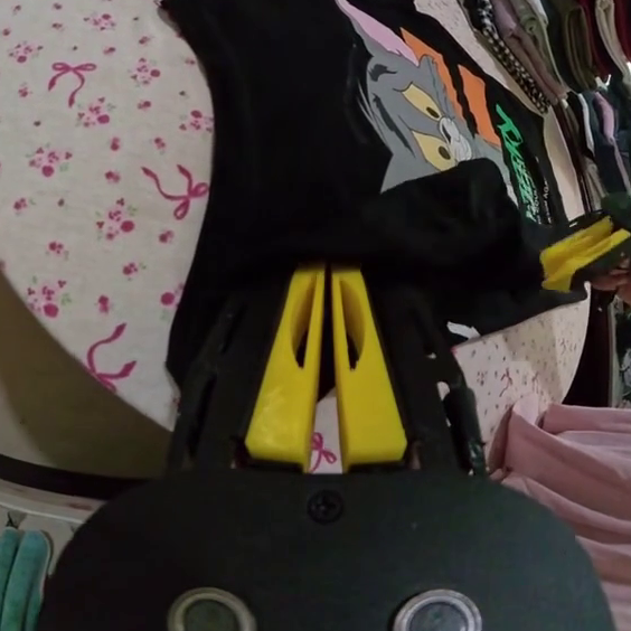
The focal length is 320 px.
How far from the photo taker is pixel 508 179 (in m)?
0.377

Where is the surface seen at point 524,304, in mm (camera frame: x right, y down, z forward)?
(265, -5, 350)

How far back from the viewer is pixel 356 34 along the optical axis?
0.231 m

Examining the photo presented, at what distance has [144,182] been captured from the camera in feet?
0.472

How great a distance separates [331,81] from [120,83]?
164mm

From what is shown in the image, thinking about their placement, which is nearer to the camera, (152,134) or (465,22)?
(152,134)

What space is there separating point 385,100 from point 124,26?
231 millimetres

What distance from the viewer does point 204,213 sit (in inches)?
6.36

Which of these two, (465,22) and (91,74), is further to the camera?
(465,22)

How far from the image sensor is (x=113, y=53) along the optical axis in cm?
12.6

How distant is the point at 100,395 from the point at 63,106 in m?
0.155

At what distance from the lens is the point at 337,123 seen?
21.2 cm

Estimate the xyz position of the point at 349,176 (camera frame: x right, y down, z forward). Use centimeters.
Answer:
(2.5, -10.1, 21.5)

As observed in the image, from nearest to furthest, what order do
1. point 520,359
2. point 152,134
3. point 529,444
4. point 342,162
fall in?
point 152,134 < point 342,162 < point 529,444 < point 520,359

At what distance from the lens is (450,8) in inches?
16.06

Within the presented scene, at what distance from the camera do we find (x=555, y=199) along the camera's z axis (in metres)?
0.511

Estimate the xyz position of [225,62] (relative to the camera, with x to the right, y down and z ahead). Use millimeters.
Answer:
(-63, -166, 162)

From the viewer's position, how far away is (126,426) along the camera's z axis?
0.460 feet

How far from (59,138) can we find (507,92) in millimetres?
678

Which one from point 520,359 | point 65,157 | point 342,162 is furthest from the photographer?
point 520,359

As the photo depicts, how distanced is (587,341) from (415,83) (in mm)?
895

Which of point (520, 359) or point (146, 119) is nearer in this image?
point (146, 119)

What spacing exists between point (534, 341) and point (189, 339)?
439 mm
